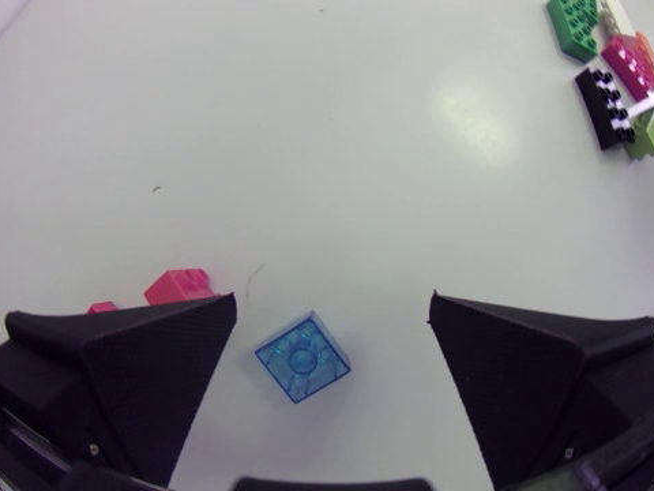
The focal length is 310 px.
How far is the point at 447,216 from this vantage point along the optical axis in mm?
154

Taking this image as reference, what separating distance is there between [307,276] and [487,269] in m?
0.097

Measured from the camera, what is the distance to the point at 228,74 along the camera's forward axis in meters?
0.159

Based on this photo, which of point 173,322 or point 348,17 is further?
point 348,17

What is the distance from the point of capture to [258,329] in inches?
6.06

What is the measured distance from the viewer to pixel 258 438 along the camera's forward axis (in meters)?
0.152

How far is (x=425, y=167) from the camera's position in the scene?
0.155 meters

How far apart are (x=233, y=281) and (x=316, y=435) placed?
0.321 feet

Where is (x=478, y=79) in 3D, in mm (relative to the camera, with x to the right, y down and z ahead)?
(96, -102, 157)

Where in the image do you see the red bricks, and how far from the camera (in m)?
(179, 285), 0.125 m

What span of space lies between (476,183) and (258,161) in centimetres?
12.0

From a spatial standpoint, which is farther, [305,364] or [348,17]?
[348,17]

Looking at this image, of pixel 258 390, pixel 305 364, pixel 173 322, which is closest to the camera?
pixel 173 322

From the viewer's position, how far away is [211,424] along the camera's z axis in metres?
0.152

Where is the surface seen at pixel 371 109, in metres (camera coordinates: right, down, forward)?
(0.024, -0.074, 0.157)

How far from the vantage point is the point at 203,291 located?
14.2 cm

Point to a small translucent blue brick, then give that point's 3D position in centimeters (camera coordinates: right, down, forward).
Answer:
[304,358], at (-1.0, 5.0, 13.2)

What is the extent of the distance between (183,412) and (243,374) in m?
0.086

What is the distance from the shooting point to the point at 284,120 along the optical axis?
0.158m
